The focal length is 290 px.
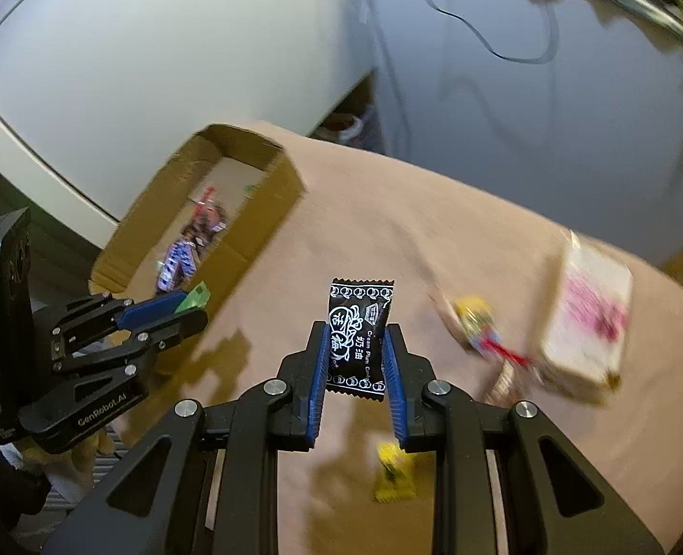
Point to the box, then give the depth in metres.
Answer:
[275, 214], 0.272 metres

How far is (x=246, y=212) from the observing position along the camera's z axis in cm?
23.5

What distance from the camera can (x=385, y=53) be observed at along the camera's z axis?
517 mm

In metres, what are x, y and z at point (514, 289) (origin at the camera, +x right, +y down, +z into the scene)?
(0.137, 0.011, 0.203)

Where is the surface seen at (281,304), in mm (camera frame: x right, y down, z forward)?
(-52, 24, 253)

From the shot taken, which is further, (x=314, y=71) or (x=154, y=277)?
(x=314, y=71)

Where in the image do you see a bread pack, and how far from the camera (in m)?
(588, 323), 0.143 m

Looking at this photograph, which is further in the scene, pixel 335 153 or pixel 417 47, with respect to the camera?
pixel 417 47

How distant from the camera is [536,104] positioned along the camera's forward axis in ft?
1.357

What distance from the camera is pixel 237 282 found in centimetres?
27.3

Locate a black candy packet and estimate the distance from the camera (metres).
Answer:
[358,333], 0.112 metres

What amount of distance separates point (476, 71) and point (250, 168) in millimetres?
492

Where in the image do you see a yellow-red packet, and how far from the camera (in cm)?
(477, 321), 18.8 cm

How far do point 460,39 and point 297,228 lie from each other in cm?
50.3

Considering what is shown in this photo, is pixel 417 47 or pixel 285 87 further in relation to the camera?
pixel 417 47

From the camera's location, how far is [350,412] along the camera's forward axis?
0.671 feet

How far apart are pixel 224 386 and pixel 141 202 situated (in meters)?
0.242

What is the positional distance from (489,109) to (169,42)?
24.31 inches

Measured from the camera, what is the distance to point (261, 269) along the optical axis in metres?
0.272

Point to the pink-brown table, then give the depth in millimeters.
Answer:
[398, 224], 250 millimeters

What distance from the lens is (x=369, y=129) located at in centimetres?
72.4

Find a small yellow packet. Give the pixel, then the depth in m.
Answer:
(394,477), 0.171 m

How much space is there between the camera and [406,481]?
168 mm
